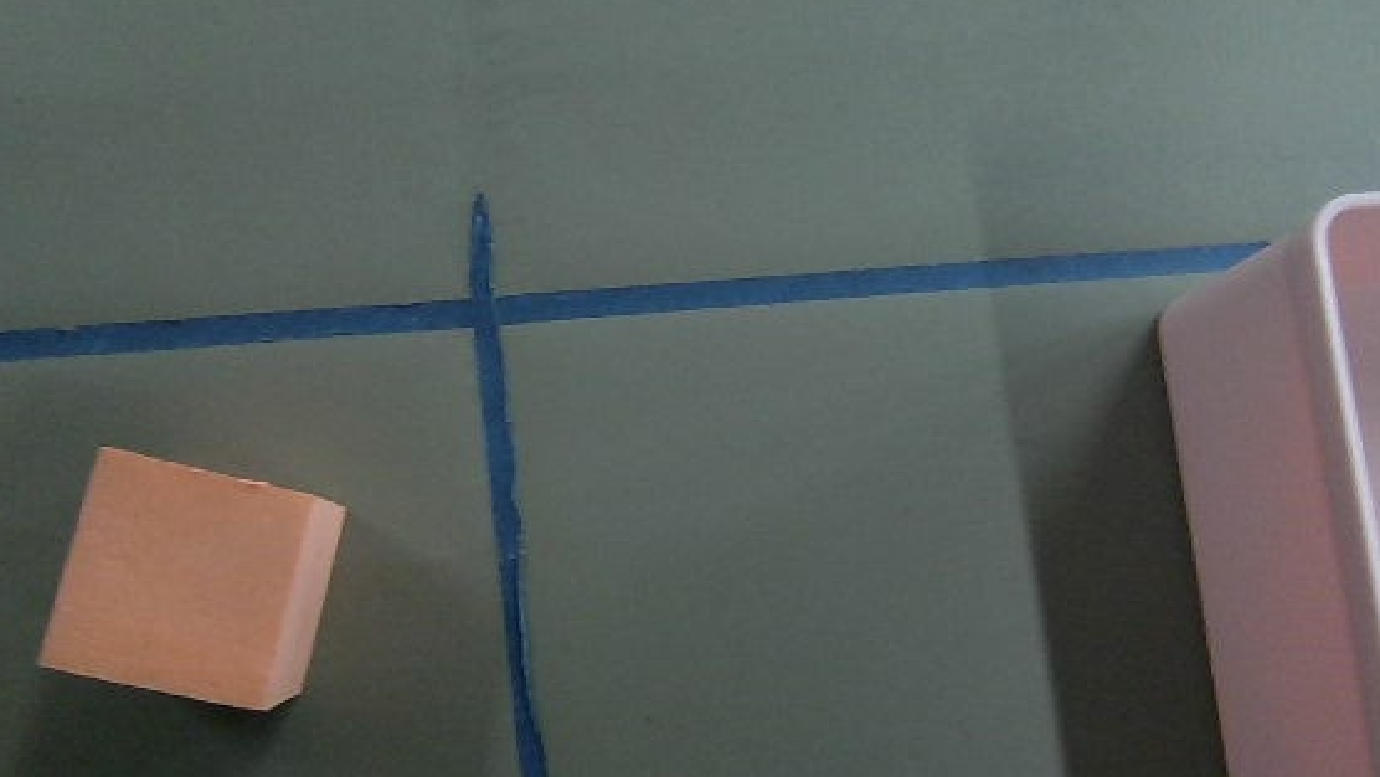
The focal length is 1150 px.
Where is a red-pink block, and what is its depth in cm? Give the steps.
Pixel: (189, 597)
Endpoints: (167, 691), (219, 474)
Size in pixels = √((219 − 167)² + (691 − 474)²) = 223 px
Physical size ≈ 6.0 cm
Depth = focal length × physical size / size in pixels = 1150 × 6.0 / 223 = 30.9 cm
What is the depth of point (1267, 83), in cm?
44.1
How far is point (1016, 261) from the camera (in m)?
0.42
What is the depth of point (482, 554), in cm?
38.6
